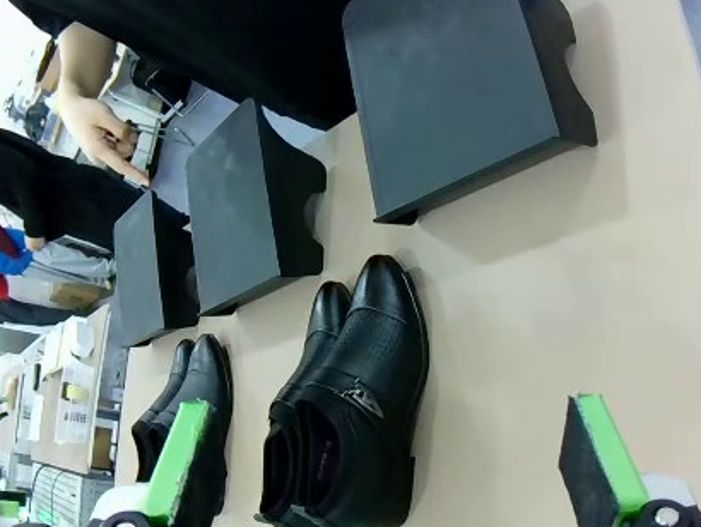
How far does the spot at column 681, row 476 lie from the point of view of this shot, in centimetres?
35.6 centimetres from the camera.
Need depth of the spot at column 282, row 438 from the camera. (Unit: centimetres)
Estimated at 59.7 centimetres.
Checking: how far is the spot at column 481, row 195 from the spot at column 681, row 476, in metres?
Straight line: 0.322 metres.
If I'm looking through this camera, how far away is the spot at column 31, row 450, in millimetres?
It's about 2473 millimetres away.
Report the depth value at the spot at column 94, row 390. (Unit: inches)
82.6 inches from the camera.
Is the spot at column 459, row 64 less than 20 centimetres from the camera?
no
